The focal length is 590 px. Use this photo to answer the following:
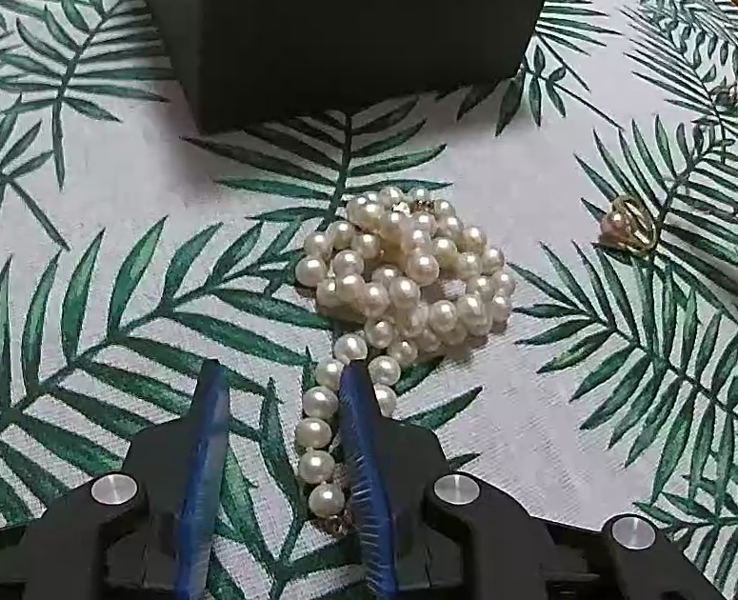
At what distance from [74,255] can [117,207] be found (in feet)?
0.064

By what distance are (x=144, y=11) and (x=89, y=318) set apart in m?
0.142

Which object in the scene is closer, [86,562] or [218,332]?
[86,562]

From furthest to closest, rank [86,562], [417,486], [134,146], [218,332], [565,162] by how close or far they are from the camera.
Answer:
[565,162] > [134,146] > [218,332] > [417,486] > [86,562]

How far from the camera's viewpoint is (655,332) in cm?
16.3

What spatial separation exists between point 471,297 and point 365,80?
0.085 meters

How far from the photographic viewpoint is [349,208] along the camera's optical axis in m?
0.151

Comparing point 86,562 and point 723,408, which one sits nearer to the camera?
point 86,562

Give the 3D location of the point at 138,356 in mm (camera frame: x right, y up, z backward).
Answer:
(-54, -14, -131)

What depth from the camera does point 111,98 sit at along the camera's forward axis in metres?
0.174

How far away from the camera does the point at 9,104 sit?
0.165 metres

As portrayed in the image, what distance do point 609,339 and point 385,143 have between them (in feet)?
0.304

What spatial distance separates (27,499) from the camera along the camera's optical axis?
0.350ft

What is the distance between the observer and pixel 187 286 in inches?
5.63

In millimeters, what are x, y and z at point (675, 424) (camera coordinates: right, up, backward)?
(87, -37, -147)

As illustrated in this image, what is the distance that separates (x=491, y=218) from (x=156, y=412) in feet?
0.361

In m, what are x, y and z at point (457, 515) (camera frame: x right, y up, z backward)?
(0.013, -0.030, -0.078)

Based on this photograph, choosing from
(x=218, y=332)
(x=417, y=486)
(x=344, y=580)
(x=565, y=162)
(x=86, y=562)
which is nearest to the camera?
(x=86, y=562)

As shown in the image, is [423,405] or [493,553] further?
[423,405]

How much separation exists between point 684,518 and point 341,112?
0.163 m

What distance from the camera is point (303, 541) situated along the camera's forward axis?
0.382 ft

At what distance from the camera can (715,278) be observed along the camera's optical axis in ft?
0.592

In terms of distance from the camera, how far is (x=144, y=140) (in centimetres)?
16.6
